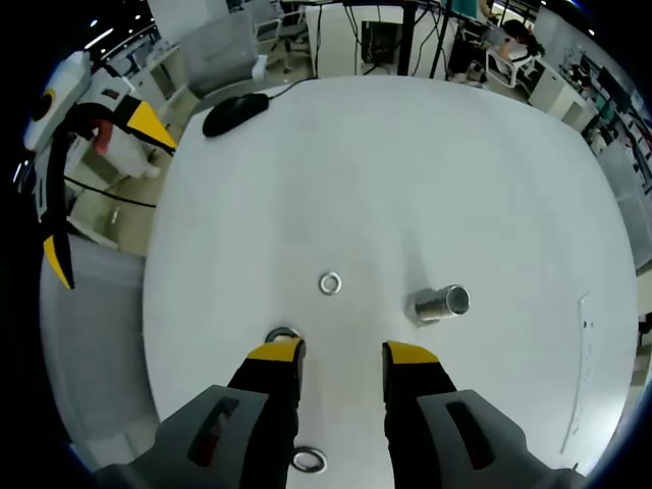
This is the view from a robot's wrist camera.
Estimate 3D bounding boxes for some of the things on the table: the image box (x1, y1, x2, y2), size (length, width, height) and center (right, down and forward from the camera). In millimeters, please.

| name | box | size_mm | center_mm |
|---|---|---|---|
| metal cylinder | [409, 285, 470, 324] | [28, 18, 66] | [75, 43, 131] |

